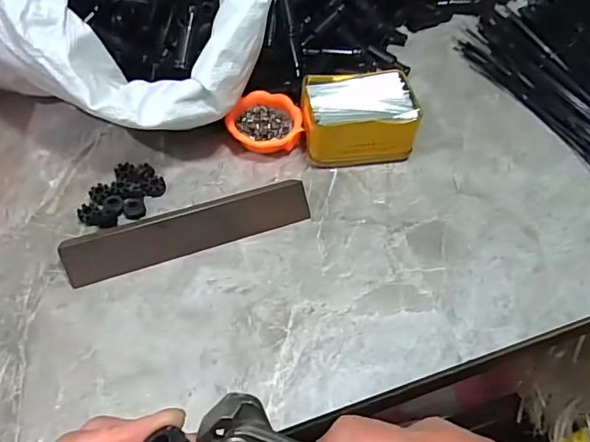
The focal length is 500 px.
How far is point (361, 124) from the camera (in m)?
0.482
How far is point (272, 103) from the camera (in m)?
0.503
